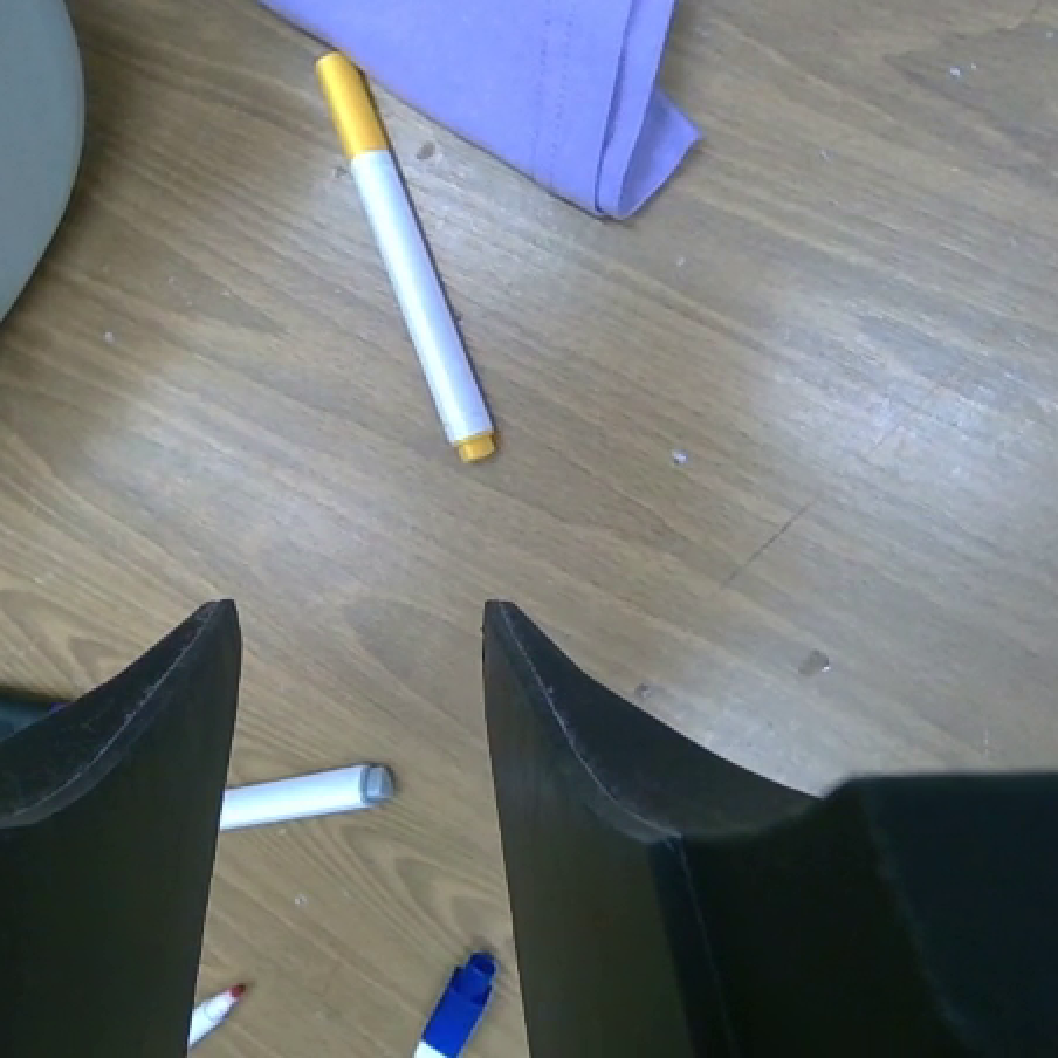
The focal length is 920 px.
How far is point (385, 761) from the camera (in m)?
0.295
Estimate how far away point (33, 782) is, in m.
0.079
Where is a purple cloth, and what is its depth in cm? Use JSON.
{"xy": [525, 40], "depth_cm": 23.5}
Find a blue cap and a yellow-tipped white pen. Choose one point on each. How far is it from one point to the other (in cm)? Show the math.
Blue cap: at (452, 1021), depth: about 28.7 cm
Yellow-tipped white pen: at (366, 143), depth: about 26.1 cm
Difference in the image plane: about 26.7 cm
Depth difference = 28.7 - 26.1 = 2.6 cm
Distance = sqrt(difference in the image plane^2 + depth difference^2) = sqrt(26.7^2 + 2.6^2) = 26.8 cm
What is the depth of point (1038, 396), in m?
0.224
